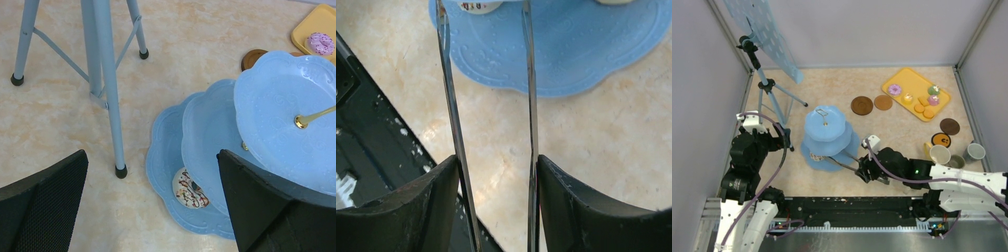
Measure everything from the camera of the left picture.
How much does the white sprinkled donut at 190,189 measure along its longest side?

0.063 metres

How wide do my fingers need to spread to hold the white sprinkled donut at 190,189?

0.031 metres

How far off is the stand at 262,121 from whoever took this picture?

0.221 metres

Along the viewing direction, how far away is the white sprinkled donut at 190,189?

0.355 metres

